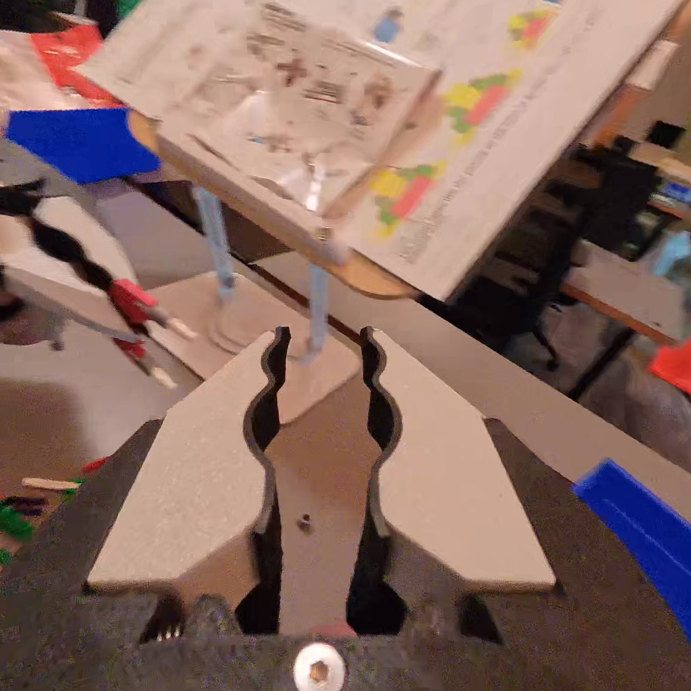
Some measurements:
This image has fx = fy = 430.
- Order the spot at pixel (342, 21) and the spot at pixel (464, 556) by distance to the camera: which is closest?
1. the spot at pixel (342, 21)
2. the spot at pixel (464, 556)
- 2
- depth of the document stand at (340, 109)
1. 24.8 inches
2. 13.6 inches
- 2
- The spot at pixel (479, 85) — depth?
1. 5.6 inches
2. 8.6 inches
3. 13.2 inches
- 3
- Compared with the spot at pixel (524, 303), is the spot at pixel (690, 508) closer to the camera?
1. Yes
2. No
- 1
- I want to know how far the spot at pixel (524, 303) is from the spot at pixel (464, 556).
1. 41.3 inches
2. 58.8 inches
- 2
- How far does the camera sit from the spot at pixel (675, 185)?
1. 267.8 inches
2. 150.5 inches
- 2
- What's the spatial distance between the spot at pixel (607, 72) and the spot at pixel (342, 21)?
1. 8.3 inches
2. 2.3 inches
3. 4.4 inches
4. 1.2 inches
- 1
